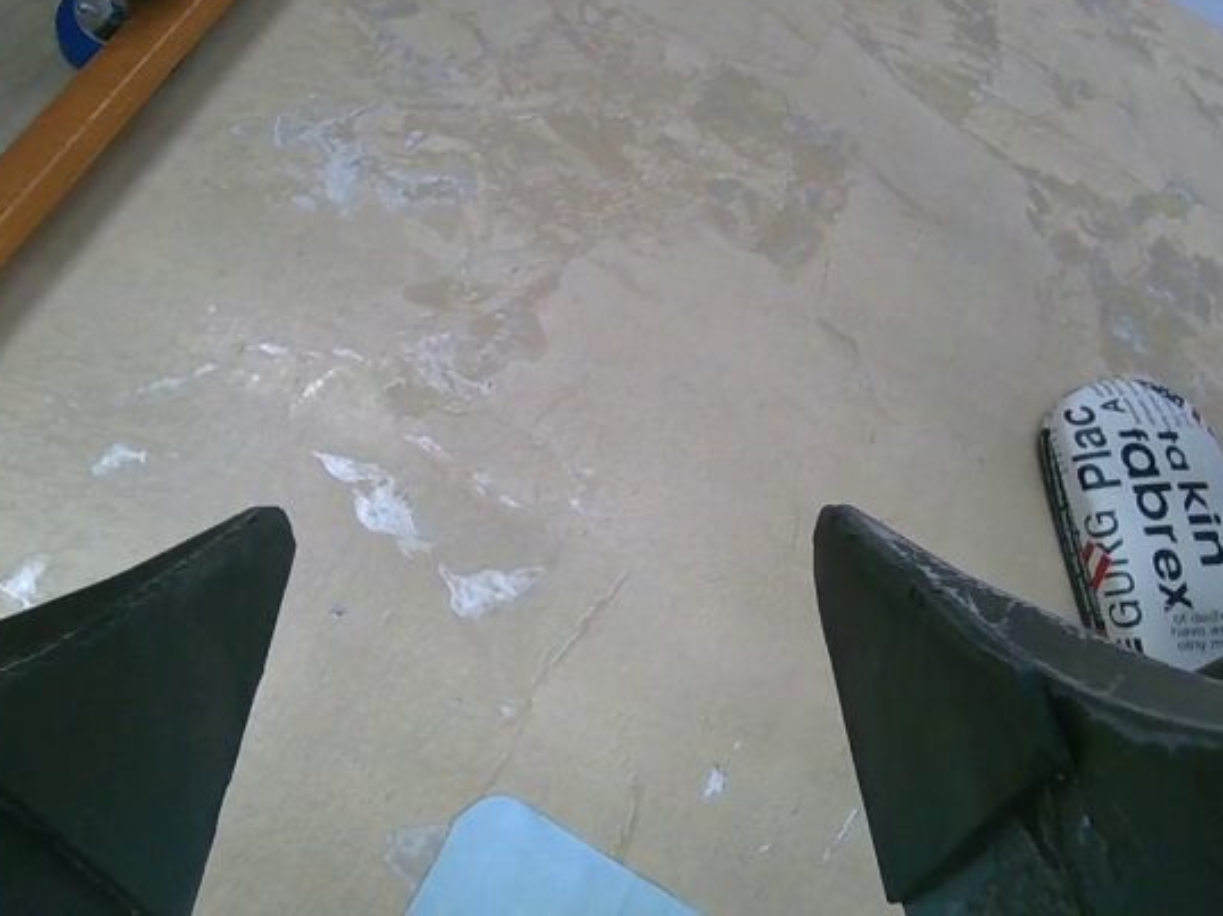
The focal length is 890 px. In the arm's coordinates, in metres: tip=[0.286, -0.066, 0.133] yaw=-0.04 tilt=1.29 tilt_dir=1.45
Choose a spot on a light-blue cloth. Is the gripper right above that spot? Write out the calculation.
Light-blue cloth: at (508, 860)
Going straight down, the gripper lands at: (444, 637)
Gap right in the picture ≈ 0.021 m
Gap up in the picture ≈ -0.056 m
Picture right, in the arm's axes = (cos(yaw), sin(yaw)) = (cos(-0.04), sin(-0.04)) = (0.999, -0.040)
Picture up, in the arm's axes = (-sin(yaw), cos(yaw)) = (0.040, 0.999)
Move = gap right × picture right + gap up × picture up = 0.021 × (0.999, -0.040) + (-0.056) × (0.040, 0.999) = (0.019, -0.057) m
Target = tip + move = (0.286, -0.066) + (0.019, -0.057) = (0.305, -0.123) m
Distance to move = √(0.019² + (-0.057)²) = 0.060 m
Lined up (within 0.02 m)? 0.060 ≥ 0.02, so no
